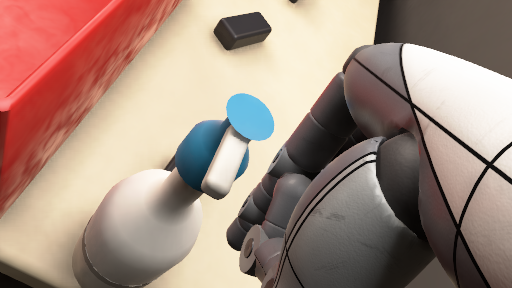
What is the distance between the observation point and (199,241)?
1.673 ft

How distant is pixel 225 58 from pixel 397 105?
637 mm

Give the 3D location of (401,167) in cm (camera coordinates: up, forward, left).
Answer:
(-0.5, 8.2, -3.0)

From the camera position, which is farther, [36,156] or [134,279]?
[36,156]

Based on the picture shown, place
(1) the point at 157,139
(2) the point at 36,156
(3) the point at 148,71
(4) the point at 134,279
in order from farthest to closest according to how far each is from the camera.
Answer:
(3) the point at 148,71 > (1) the point at 157,139 > (2) the point at 36,156 > (4) the point at 134,279

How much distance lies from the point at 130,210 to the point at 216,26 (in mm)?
476

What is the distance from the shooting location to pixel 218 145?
23.6 cm

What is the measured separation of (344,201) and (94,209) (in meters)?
0.43

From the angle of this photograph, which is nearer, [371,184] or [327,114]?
[371,184]

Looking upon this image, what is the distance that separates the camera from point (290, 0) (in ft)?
3.00

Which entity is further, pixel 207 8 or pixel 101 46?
pixel 207 8

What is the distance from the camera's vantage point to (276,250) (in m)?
0.13

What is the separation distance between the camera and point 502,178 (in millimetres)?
61

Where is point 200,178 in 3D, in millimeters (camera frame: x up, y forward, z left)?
(-21, 247, 35)

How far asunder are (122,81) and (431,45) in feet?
3.41

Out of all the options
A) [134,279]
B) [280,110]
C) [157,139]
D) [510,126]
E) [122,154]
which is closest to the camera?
[510,126]

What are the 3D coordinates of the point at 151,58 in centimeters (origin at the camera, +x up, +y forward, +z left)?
(13.3, 61.7, 16.3)

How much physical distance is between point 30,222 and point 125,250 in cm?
17.1

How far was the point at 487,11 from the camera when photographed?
1.09 metres

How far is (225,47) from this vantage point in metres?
0.71

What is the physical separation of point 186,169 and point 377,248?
180 millimetres

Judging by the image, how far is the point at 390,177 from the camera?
3.25 inches

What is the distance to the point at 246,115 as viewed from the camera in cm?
22.5
